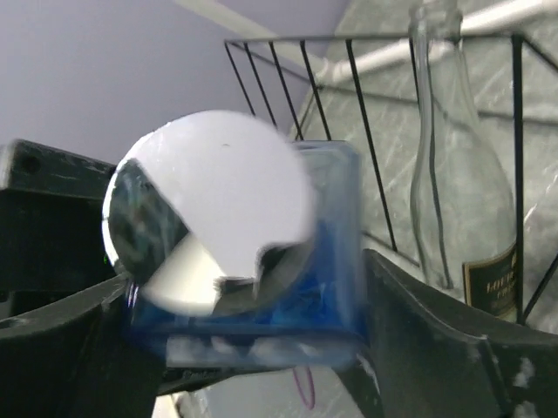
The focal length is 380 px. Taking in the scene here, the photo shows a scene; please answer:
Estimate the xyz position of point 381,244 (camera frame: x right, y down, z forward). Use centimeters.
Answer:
(14.6, 5.0, 53.6)

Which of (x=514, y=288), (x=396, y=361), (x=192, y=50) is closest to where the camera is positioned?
(x=396, y=361)

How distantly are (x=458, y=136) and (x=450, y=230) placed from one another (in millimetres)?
75

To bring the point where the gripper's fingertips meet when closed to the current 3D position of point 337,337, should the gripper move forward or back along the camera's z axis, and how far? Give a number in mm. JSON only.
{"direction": "back", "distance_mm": 47}

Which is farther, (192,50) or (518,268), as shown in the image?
(192,50)

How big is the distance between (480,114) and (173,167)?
1.503 ft

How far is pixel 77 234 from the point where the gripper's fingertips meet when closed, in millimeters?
91

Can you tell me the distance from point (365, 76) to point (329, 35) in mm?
172

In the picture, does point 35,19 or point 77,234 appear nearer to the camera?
point 77,234

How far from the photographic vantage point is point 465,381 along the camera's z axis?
0.206 feet

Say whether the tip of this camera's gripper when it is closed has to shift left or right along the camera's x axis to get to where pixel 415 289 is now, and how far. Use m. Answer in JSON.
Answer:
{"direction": "right", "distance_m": 0.039}

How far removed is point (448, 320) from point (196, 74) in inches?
26.93

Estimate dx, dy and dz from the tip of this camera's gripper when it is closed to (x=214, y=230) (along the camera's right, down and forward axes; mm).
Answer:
(-11, -13, -67)

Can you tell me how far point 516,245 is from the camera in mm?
291

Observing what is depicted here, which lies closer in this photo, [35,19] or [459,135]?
[459,135]

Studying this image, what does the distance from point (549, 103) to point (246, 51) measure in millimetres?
490

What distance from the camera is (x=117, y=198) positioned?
88 mm

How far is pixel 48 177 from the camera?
0.159m

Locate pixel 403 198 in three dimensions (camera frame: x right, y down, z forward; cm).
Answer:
(17.2, -1.5, 52.0)

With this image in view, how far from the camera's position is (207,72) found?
0.686m

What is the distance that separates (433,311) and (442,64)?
0.746 ft

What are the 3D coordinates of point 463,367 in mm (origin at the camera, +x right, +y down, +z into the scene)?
(31, 27, 64)

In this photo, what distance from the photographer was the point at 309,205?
0.087m

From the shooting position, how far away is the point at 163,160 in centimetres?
8.6

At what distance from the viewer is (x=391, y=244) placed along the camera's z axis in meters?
0.520

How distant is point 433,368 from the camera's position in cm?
7.6

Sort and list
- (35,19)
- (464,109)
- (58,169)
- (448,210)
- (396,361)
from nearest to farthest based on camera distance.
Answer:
(396,361) < (58,169) < (464,109) < (448,210) < (35,19)
